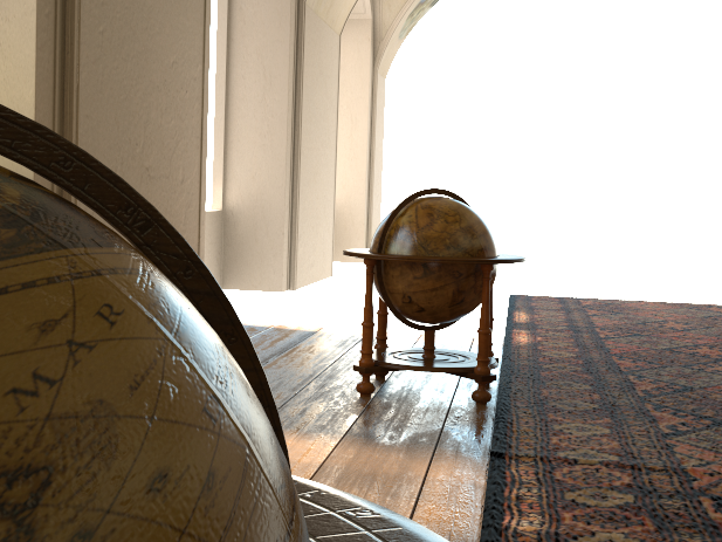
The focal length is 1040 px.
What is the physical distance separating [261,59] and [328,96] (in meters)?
2.66

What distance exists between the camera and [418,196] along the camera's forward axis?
24.0ft

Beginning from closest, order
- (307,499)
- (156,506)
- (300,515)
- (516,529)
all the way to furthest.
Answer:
(156,506), (300,515), (307,499), (516,529)

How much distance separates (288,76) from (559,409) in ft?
29.0

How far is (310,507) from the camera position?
1.19 m

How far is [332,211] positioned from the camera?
18.1 meters

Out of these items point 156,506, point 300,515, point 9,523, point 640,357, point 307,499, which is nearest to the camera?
point 9,523

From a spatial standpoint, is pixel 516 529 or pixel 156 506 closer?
pixel 156 506

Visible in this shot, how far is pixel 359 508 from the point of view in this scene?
120 cm

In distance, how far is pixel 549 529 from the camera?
4.32 meters

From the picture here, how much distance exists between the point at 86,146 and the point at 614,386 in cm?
430

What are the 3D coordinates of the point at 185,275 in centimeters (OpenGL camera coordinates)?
(-18, 0, -103)

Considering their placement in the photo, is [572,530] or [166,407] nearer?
[166,407]

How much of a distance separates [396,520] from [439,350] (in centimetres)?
671

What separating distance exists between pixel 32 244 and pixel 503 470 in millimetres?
4743

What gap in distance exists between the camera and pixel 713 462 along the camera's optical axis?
5.63 metres

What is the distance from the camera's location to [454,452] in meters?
5.66

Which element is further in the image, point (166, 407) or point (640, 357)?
point (640, 357)

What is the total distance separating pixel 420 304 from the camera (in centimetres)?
714

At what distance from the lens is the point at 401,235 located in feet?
23.3

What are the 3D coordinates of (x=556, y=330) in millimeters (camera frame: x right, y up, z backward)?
(2060, -632, -11248)

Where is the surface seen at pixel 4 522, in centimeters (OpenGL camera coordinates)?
(-19, -14, -55)

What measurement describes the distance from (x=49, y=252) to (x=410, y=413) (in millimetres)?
6022
